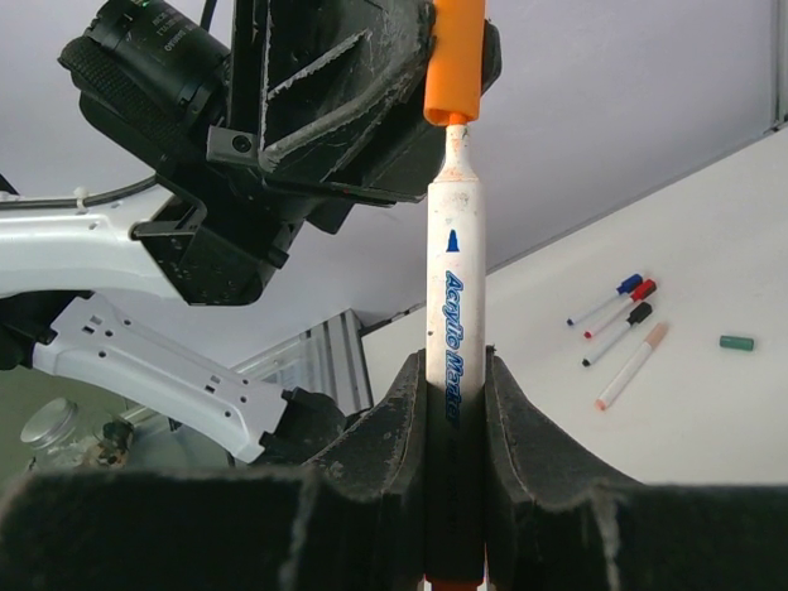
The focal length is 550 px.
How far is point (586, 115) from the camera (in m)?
0.74
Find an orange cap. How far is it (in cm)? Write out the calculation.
Pixel: (455, 65)
Endpoints: (430, 61), (482, 64)
Span in the image = √((482 - 430)² + (64 - 61)²) = 52 px
Real span ≈ 1.1 cm
Depth = focal length · real span / span in the image = 550 · 1.1 / 52 = 11.6 cm
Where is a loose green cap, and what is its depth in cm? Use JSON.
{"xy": [735, 342], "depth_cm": 54.9}
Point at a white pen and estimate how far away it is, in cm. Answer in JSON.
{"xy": [452, 265], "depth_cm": 11.5}
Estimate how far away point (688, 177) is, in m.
0.77
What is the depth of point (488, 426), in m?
0.10
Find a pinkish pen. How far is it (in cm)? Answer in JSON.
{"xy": [632, 366], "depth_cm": 57.7}
